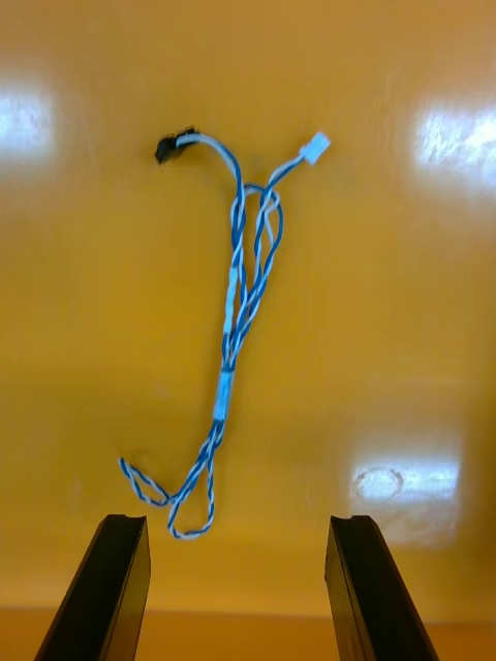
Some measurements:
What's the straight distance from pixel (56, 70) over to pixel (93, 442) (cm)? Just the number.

12.9

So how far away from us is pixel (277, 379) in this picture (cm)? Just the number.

15.2

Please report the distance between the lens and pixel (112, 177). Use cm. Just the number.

12.9

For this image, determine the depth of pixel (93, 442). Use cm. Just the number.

16.2

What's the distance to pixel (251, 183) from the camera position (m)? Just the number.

0.130

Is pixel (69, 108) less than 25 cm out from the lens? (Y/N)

Y.

